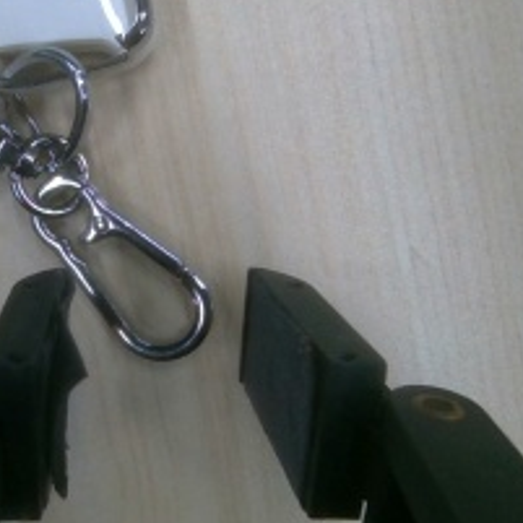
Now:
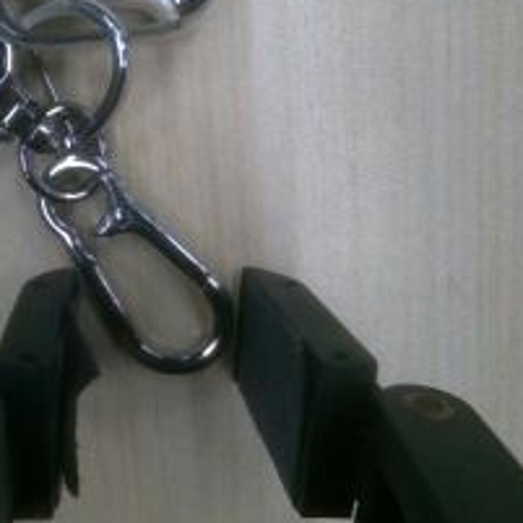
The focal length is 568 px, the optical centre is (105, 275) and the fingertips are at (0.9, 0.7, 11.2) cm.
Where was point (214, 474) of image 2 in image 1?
[218, 472]
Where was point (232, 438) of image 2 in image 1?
[234, 432]
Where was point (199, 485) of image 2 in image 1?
[205, 484]
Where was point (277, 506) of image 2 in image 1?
[285, 506]
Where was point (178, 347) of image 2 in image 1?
[167, 336]
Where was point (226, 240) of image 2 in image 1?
[200, 237]
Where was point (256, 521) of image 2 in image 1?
[266, 521]
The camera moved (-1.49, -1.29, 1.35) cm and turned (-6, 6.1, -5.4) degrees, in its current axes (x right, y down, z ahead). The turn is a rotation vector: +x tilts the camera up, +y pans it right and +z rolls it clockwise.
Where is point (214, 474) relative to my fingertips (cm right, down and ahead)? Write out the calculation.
Match in image 1: (218, 472)
Lens distortion: small
With the camera's turn undone = (218, 472) rotated by (6, -6.1, 5.4) degrees = (138, 412)
Shift in x = 138 - 214 = -76 px
Pixels from centre = 138 - 105 = 33 px
Depth = (focal length × move right - pixels from centre × move ahead) / shift = (568 × (-1.49) - 33 × 1.35) / (-76) = (-846.32 - 44.55) / (-76) = -890.87 / (-76) = 11.7 cm
Right of the camera = (x - centre x) × depth / focal length = (214 - 105) × 11.7 / 568 = 2.2 cm
Down from the camera = (y - centre y) × depth / focal length = (474 - 275) × 11.7 / 568 = 4.1 cm
Offset = (right, down, depth) - fingertips = (2.2, 4.1, 11.7) - (0.9, 0.7, 11.2) = (1.3, 3.4, 0.5) cm
Between the fingers? no
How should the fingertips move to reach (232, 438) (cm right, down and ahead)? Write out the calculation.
Match in image 1: (234, 432)
Lens distortion: small
With the camera's turn undone = (234, 432) rotated by (6, -6.1, 5.4) degrees = (158, 376)
Shift in x = 158 - 232 = -74 px
Pixels from centre = 158 - 105 = 53 px
Depth = (focal length × move right - pixels from centre × move ahead) / shift = (568 × (-1.49) - 53 × 1.35) / (-74) = (-846.32 - 71.55) / (-74) = -917.87 / (-74) = 12.4 cm
Right of the camera = (x - centre x) × depth / focal length = (232 - 105) × 12.4 / 568 = 2.8 cm
Down from the camera = (y - centre y) × depth / focal length = (438 - 275) × 12.4 / 568 = 3.6 cm
Offset = (right, down, depth) - fingertips = (2.8, 3.6, 12.4) - (0.9, 0.7, 11.2) = (1.9, 2.9, 1.2) cm
Between the fingers? no
